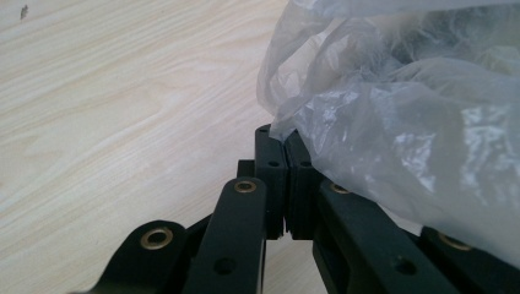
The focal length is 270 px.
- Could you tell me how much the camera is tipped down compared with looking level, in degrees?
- ~70 deg
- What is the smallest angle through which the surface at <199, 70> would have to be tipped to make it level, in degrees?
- ~0 deg
